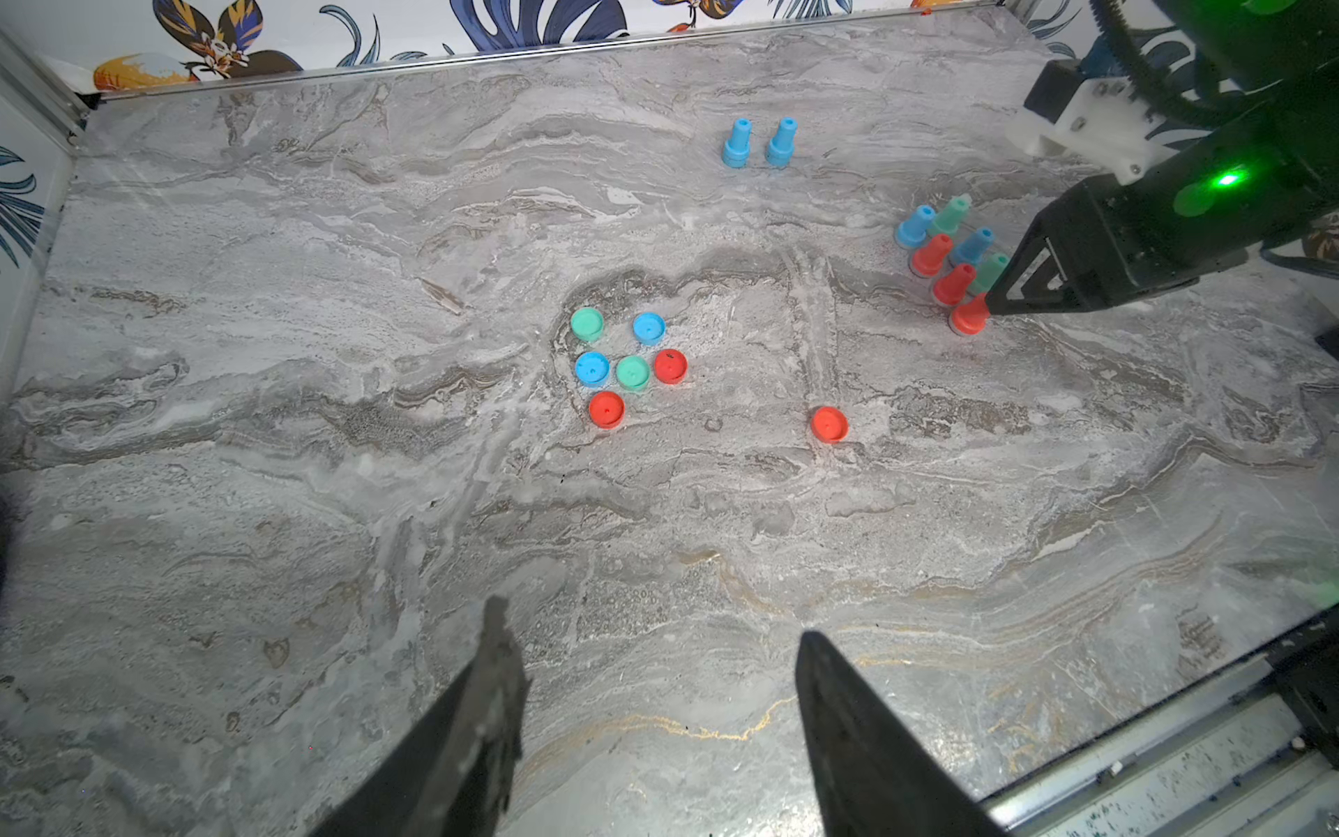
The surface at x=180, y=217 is 0 cm above the work surface.
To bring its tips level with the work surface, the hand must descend 21 cm.
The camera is 32 cm above the work surface.
